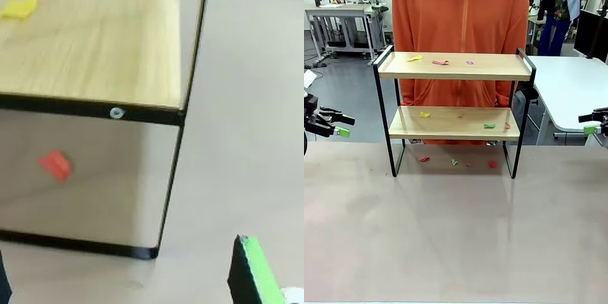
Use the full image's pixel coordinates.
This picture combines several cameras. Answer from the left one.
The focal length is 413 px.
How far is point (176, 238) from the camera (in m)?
0.35
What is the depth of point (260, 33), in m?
0.61
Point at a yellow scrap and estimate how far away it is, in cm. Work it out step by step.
Position in the image: (19, 8)
Opposite edges: (1, 11), (36, 7)
Size in the image = √((36 − 1)² + (11 − 7)²) = 35 px
Actual size ≈ 2.8 cm
Depth = focal length × actual size / size in the image = 413 × 2.8 / 35 = 33.0 cm
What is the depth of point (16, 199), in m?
0.39
